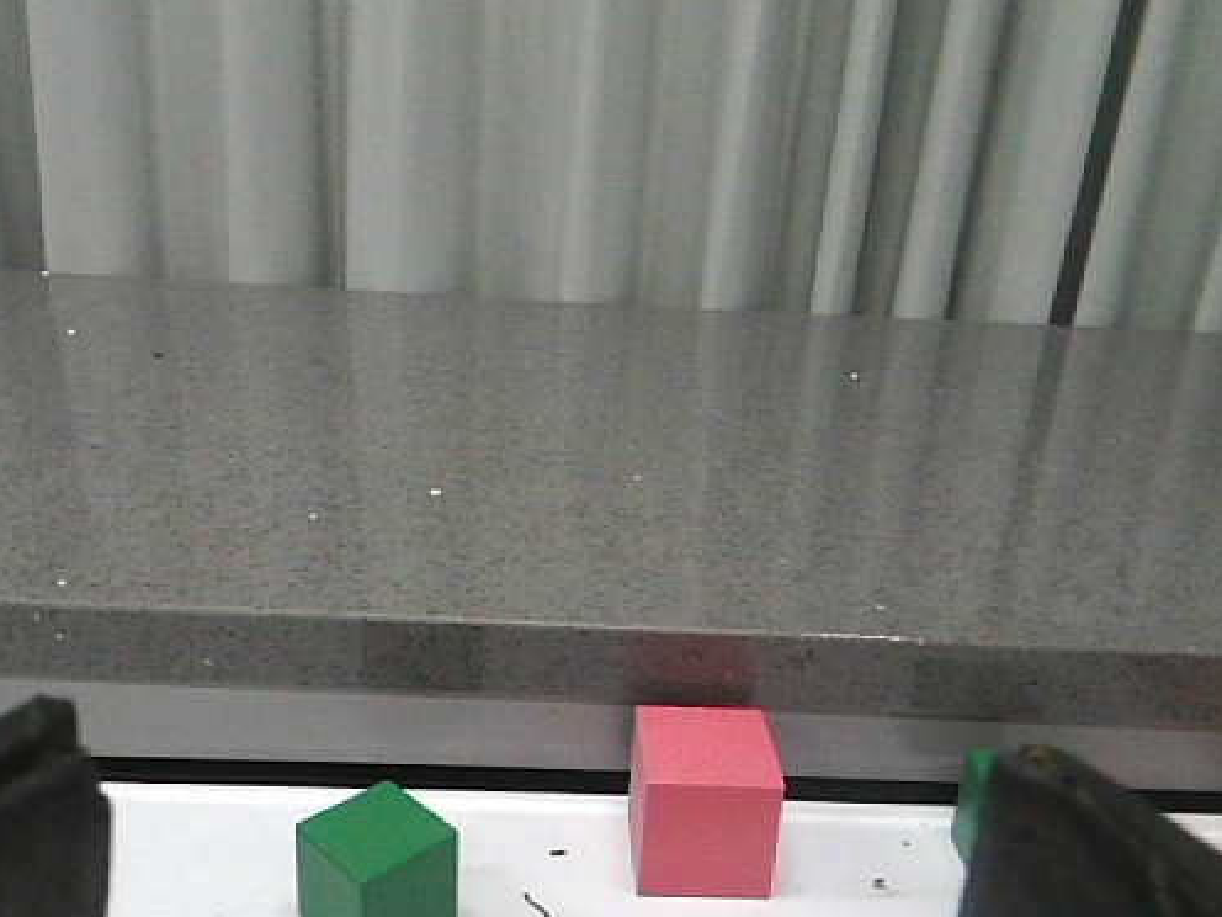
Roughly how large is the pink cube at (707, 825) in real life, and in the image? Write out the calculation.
Actual size ≈ 8.2 cm
Endpoints: (707, 708), (707, 896)
Size in the image = 896 − 708 = 188 px
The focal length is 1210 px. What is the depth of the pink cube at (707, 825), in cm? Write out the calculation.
Depth = focal length × actual size / size in the image = 1210 × 8.2 / 188 = 52.8 cm
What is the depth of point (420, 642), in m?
0.56
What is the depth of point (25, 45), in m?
1.05
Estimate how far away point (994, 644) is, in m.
0.56
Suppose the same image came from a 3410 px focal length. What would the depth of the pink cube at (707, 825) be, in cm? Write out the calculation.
Depth = focal length × actual size / size in the image = 3410 × 8.2 / 188 = 148.7 cm
